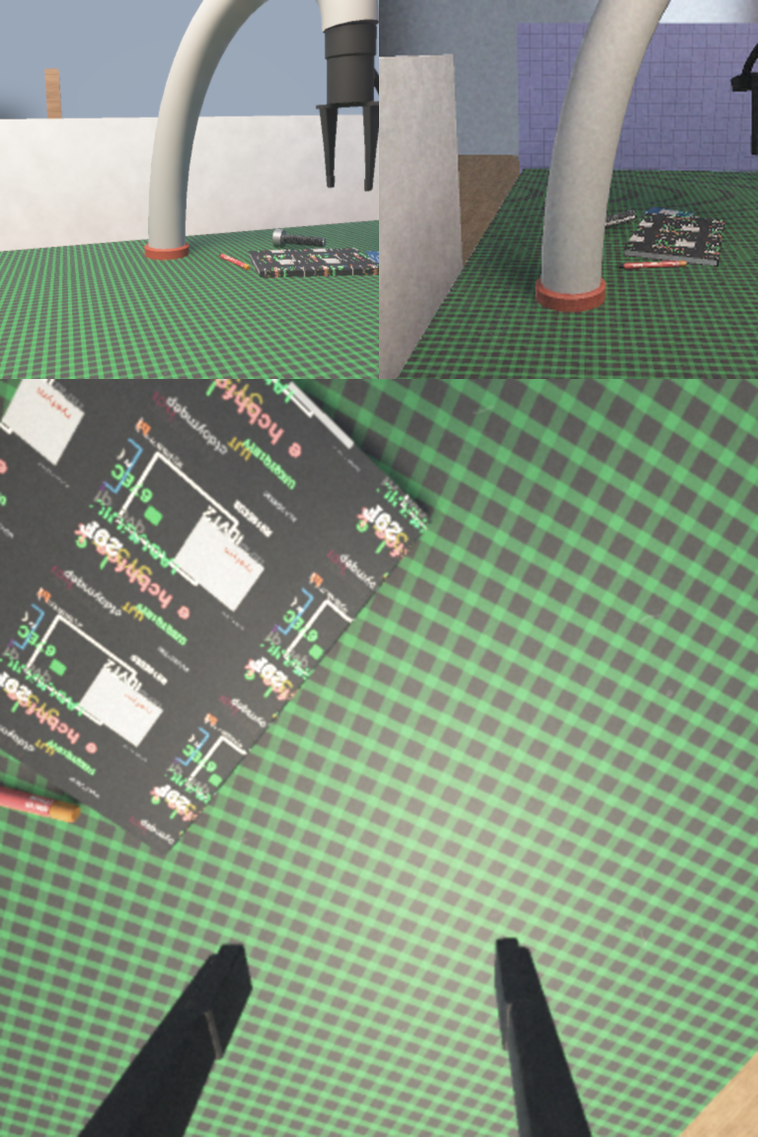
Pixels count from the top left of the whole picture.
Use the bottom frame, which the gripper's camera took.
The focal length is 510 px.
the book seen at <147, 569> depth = 23.3cm
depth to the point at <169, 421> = 21.3cm
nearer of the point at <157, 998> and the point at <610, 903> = the point at <610, 903>
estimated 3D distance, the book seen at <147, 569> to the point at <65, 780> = 11.0cm
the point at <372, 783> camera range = 26.2cm
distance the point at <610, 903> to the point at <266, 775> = 19.8cm
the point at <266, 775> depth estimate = 26.8cm
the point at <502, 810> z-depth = 25.7cm
